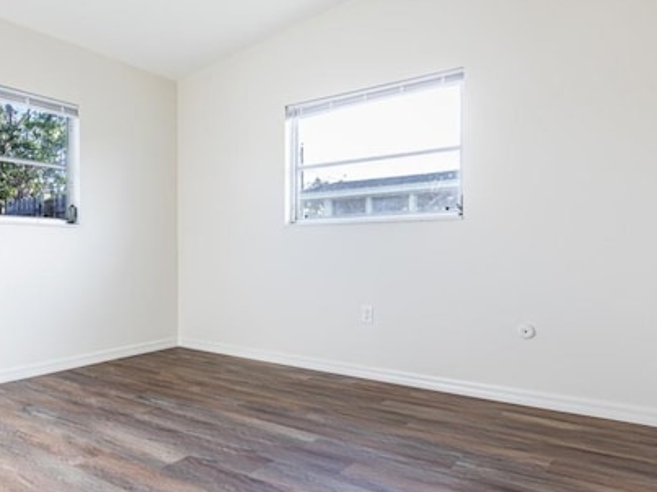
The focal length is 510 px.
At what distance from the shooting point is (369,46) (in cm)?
353

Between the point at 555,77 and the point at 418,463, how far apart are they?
7.00 ft

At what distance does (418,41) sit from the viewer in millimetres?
3351

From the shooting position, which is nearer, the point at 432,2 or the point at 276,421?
the point at 276,421

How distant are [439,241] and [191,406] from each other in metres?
1.77

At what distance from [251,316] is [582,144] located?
2498mm

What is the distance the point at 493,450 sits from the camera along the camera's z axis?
7.63 ft

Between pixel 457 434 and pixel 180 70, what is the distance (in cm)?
351

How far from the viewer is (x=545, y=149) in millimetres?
2985

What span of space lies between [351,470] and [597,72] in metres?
2.33

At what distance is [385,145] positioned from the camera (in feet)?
11.7

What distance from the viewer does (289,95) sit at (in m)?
3.86

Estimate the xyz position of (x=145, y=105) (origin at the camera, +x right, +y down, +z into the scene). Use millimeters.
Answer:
(-1550, -1197, 4137)

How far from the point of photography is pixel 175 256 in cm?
443

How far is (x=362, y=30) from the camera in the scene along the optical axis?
11.6 feet

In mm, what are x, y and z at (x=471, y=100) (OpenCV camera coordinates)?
(827, -865, 3184)

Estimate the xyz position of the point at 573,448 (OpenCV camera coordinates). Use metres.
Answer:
(1.03, 0.87, 2.38)

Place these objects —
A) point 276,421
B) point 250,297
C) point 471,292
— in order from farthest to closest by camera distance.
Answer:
point 250,297, point 471,292, point 276,421

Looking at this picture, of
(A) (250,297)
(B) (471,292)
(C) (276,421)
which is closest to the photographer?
(C) (276,421)

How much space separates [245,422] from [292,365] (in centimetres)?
128

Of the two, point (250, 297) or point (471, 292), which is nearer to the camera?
point (471, 292)

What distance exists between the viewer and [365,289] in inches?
139
